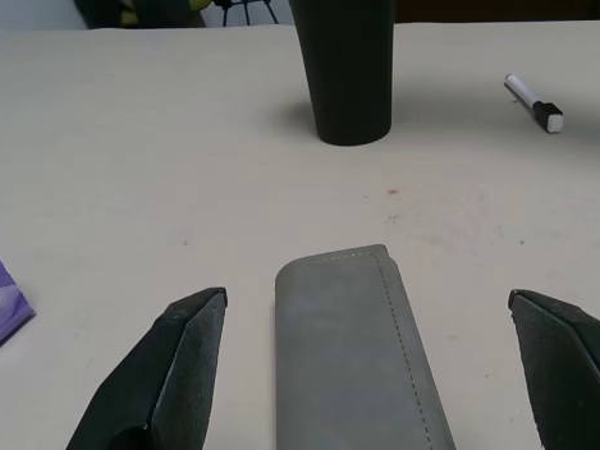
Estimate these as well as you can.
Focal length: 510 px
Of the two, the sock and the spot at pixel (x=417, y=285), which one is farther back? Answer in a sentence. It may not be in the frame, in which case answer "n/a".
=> n/a
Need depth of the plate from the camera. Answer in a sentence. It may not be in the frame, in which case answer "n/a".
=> n/a
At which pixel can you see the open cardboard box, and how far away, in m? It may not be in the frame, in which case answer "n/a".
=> n/a
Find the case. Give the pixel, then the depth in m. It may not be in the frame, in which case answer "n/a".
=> (x=346, y=362), 0.180 m
